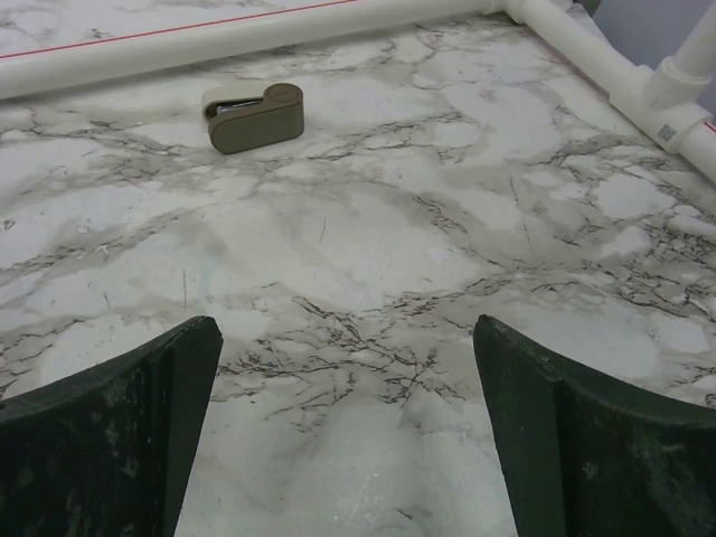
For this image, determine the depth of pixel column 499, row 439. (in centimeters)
12.4
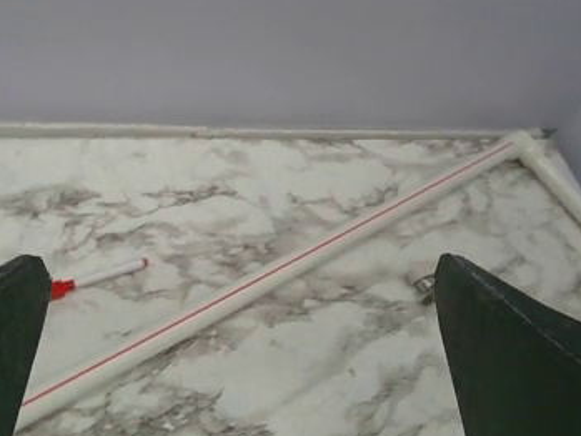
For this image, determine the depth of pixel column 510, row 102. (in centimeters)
88.3
